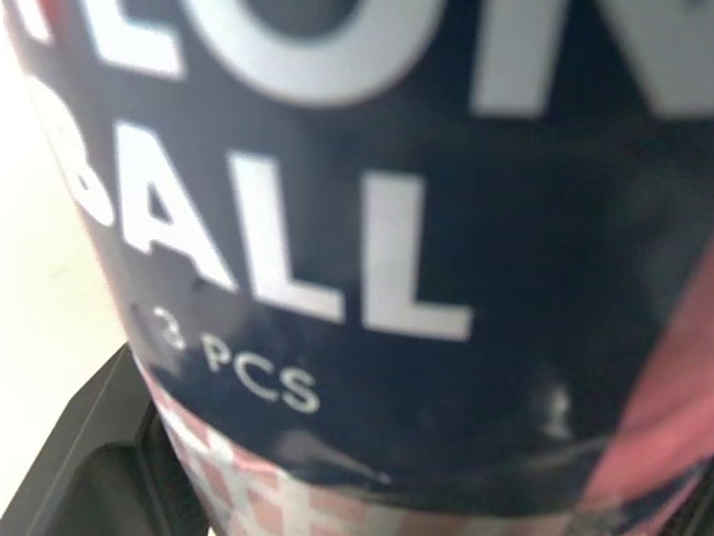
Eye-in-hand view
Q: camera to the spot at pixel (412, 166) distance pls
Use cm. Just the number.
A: 3.7
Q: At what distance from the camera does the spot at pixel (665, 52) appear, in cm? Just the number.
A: 3.3
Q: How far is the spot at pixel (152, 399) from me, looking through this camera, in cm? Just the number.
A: 6.2
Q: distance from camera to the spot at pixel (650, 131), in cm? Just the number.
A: 3.5
